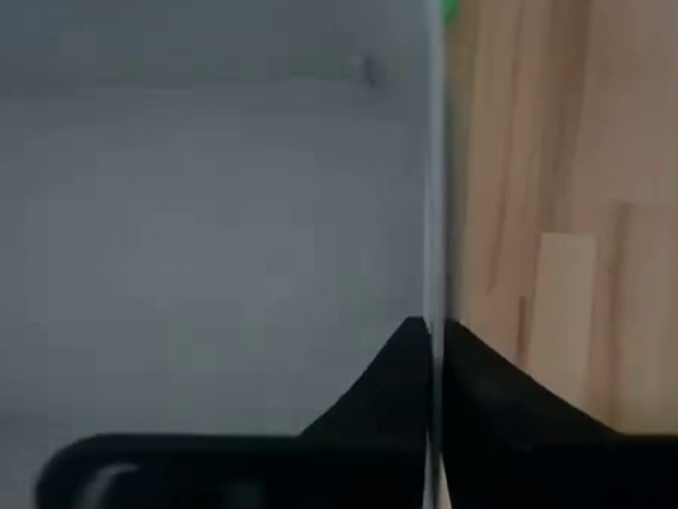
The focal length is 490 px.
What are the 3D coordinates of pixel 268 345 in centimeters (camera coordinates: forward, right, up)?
(17.6, -2.5, -3.2)

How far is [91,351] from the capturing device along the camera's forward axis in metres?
0.187

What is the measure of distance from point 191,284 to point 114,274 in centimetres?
2.9

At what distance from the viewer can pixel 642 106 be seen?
332 millimetres

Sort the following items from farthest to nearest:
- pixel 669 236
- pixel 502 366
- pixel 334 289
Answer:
pixel 669 236 > pixel 334 289 > pixel 502 366

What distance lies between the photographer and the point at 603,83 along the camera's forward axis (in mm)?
338

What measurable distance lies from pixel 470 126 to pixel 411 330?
30.6 cm

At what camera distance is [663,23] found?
0.324 metres

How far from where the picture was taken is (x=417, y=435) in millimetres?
59

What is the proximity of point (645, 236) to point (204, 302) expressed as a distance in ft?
1.043

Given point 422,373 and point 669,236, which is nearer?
point 422,373

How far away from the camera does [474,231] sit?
14.72 inches

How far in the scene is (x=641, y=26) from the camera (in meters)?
0.328

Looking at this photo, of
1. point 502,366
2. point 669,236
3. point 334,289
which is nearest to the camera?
point 502,366

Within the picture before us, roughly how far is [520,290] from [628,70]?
0.587ft

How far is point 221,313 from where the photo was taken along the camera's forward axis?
179 mm

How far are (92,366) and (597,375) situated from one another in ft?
1.112

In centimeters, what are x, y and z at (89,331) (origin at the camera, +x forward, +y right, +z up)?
(18.7, -9.0, -2.8)

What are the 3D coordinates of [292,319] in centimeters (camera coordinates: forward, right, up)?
(17.4, -1.6, -2.3)

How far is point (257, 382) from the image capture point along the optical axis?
177 millimetres

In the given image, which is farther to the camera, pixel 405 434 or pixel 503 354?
pixel 503 354

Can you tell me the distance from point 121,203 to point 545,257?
295 mm
